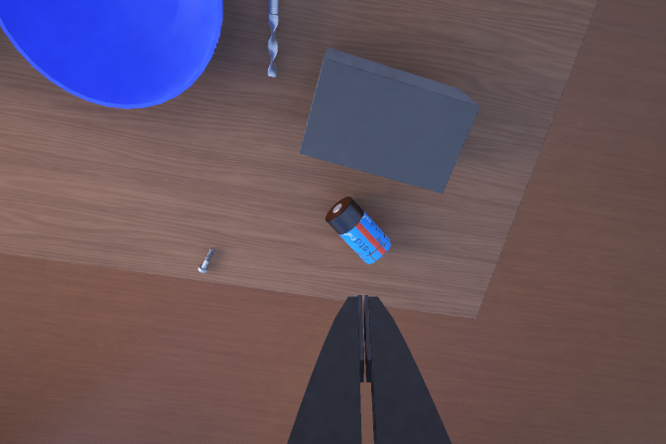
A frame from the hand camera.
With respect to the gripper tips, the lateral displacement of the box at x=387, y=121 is 0.9 inches right.
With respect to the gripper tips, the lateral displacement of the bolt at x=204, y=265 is 6.1 inches left.
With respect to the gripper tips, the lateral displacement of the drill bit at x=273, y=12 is 2.6 inches left.
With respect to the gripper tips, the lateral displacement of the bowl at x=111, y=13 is 7.7 inches left.
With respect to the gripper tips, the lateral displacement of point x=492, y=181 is 5.2 inches right.
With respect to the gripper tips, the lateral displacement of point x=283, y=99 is 2.5 inches left.
